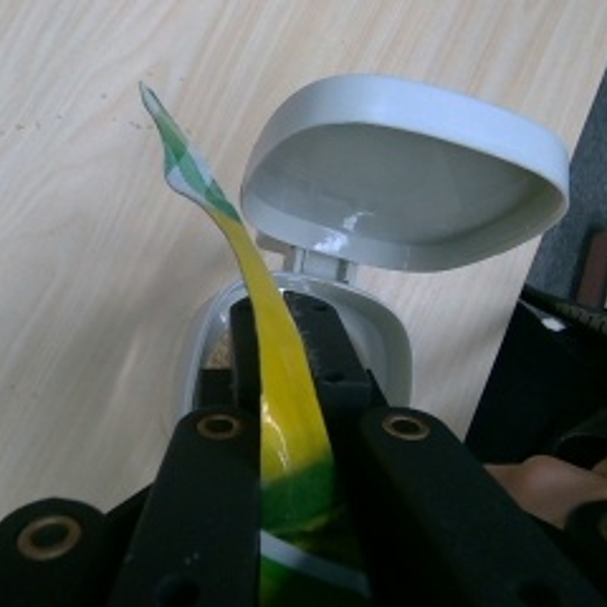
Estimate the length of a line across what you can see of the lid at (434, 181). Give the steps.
Actual size: about 7.2 cm
Endpoints: (256, 146), (566, 208)
Apparent size = sqrt((566 - 256)^2 + (208 - 146)^2) = 316 px
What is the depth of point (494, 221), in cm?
15.0
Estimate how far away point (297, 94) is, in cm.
11.9
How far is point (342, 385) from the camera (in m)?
0.08
